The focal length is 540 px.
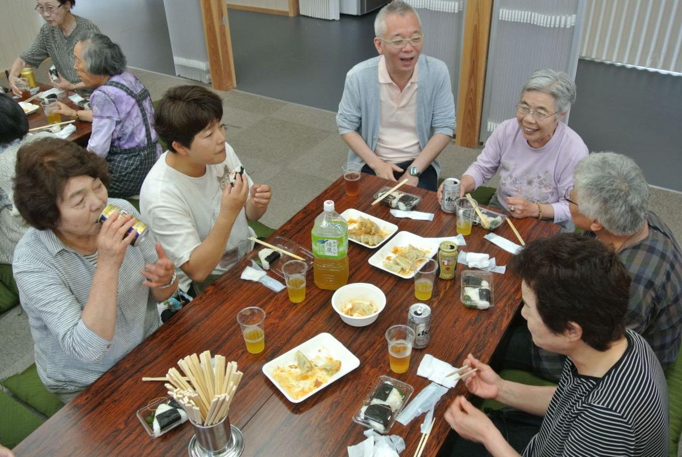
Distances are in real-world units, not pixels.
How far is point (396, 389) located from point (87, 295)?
3.70 ft

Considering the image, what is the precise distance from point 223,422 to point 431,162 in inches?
87.7

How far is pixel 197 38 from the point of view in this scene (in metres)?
5.95

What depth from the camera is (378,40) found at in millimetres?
2914

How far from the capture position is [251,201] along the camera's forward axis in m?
2.47

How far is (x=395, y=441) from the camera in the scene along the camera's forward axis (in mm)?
1431

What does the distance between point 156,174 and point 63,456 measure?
1150 millimetres

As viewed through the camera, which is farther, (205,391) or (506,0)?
(506,0)

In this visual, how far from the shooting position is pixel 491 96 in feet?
14.8

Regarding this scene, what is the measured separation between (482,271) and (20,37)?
7.27 metres

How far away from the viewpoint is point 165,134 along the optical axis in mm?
2160

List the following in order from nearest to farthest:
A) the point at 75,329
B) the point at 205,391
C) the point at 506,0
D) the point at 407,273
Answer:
the point at 205,391 → the point at 75,329 → the point at 407,273 → the point at 506,0

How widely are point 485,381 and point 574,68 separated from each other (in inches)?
127

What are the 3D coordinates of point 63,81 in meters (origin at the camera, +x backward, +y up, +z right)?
(-3.89, 1.07, -2.01)

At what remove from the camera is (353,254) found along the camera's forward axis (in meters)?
2.16

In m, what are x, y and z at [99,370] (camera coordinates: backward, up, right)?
(-1.88, -0.50, -0.85)

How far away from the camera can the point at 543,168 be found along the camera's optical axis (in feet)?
8.84

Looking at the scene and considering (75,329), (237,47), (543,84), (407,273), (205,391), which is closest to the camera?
(205,391)

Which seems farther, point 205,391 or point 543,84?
point 543,84

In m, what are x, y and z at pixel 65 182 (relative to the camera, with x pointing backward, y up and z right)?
(-1.73, 0.15, -0.89)

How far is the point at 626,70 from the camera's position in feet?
19.7

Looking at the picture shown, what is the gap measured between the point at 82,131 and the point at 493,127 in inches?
127
